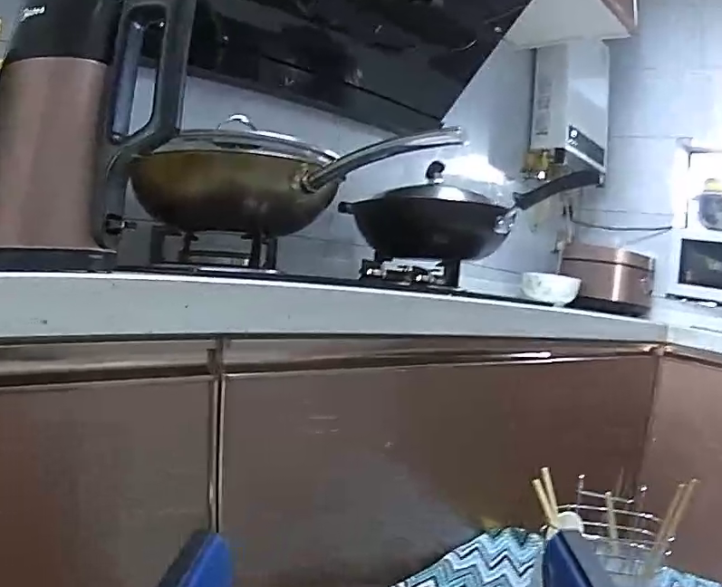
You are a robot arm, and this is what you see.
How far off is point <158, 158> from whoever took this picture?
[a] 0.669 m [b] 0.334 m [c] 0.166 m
a
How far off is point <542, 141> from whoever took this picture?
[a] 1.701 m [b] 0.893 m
a
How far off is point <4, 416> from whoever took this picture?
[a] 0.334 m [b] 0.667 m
a
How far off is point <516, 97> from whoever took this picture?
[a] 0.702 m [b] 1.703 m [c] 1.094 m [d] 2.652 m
b
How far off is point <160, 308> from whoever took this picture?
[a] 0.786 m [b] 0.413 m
b
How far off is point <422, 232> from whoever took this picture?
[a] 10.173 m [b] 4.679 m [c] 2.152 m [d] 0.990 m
d
